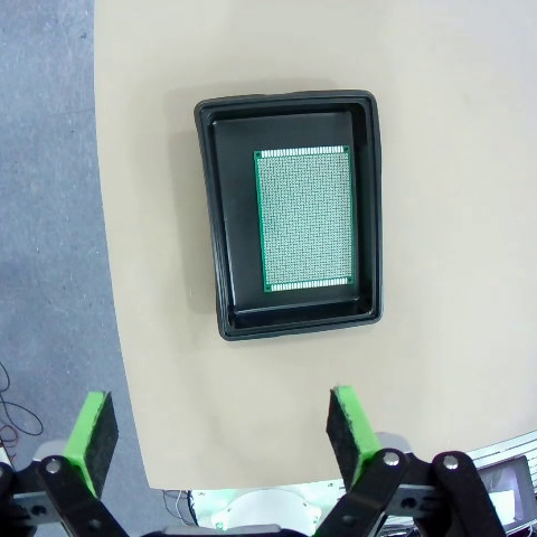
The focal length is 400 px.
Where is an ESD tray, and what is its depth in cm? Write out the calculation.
Pixel: (232, 246)
Edge pixels: (209, 221), (382, 202)
Span in pixels = √((382 - 209)² + (221 - 202)²) = 174 px
True span ≈ 13.6 cm
Depth = focal length · true span / span in pixels = 400 · 13.6 / 174 = 31.3 cm
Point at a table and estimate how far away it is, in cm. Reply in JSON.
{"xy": [444, 168], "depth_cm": 31.7}
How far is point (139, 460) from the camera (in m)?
1.492
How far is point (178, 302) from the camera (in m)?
0.352
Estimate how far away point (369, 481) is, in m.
0.083
